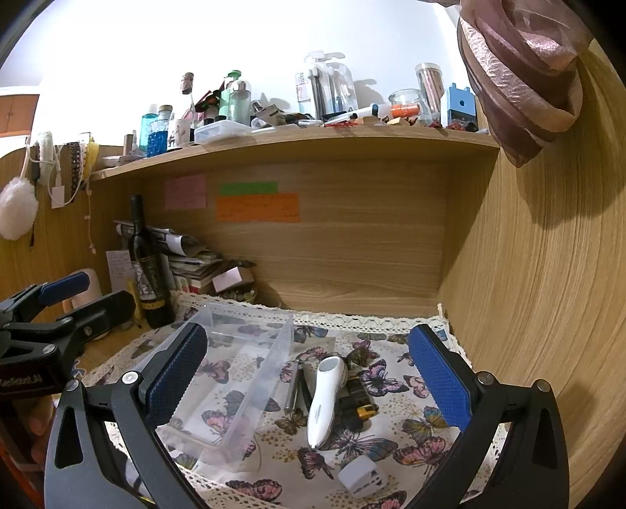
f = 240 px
In the real scene, point (430, 425) and the white gadget at (326, 396) are separated by 14 centimetres, point to point.
In the real scene, point (290, 282) and point (199, 110) are separated by 46 centimetres, point to point.
In the real scene, point (283, 258) and point (119, 249) are separated by 44 centimetres, point to point.
In the real scene, point (276, 327) and point (221, 323) are separated by 11 centimetres, point to point.
Looking at point (430, 425) and point (199, 110), the one further back is point (199, 110).
